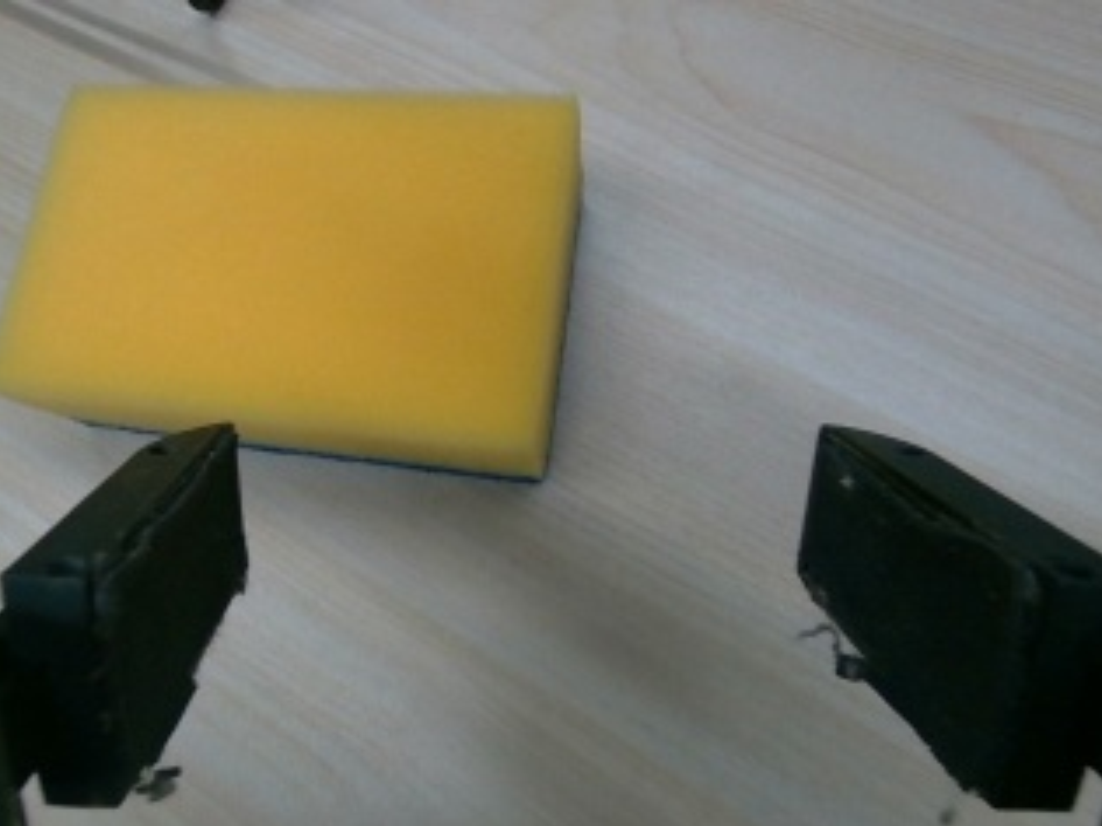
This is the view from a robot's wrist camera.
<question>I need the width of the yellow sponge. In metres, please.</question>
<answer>0.071</answer>
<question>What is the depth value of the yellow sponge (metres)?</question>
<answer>0.142</answer>
